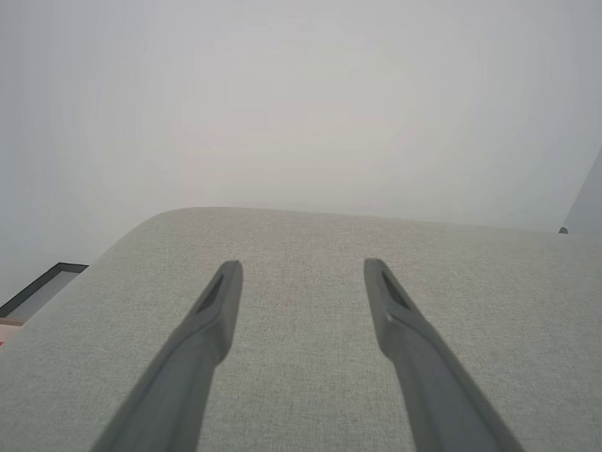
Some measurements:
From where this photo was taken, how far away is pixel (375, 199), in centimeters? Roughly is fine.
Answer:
Estimated at 74 cm.
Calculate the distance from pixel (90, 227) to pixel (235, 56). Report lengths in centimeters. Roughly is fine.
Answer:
It's about 65 cm.
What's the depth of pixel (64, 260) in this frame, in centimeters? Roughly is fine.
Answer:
About 97 cm.
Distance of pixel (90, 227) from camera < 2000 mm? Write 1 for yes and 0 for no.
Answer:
1
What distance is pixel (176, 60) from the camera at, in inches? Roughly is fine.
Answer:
The camera is 25 in from pixel (176, 60).
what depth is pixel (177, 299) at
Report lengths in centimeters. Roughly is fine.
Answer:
Close to 32 cm.
